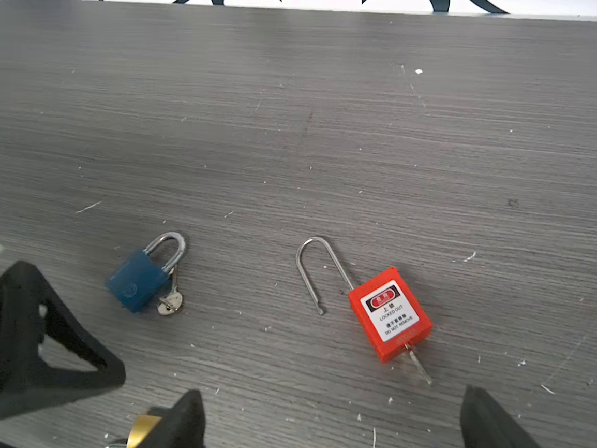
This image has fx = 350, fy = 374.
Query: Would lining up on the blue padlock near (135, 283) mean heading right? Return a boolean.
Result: false
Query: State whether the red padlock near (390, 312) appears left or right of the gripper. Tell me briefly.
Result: That's right.
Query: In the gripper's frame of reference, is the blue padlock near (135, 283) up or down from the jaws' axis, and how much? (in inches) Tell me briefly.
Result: Shift 3.2 inches down.
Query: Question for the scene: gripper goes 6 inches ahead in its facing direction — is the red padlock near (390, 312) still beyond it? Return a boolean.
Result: false
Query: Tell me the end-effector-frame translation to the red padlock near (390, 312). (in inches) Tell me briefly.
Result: You'd move 1.5 inches right, 2.8 inches down and 4.4 inches forward.
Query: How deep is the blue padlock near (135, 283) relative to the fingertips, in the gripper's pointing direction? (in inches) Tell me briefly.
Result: 6.1 inches forward.
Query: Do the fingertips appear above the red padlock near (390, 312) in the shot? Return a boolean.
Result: False.
